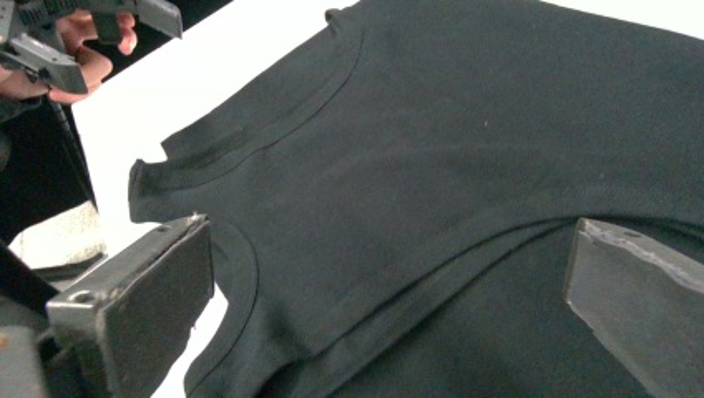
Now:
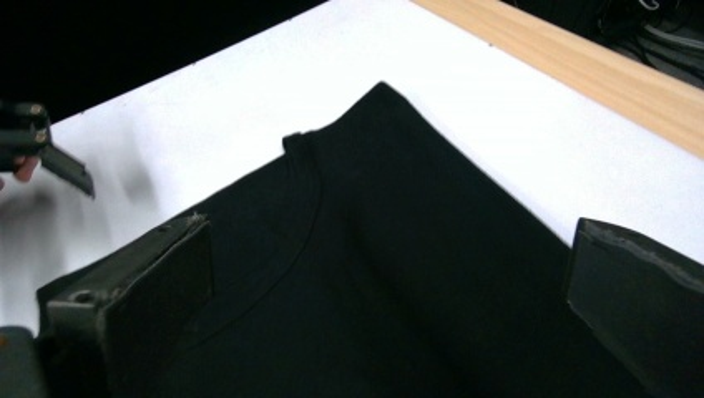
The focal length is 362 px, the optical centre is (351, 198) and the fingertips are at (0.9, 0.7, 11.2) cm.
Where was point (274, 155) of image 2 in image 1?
[321, 27]
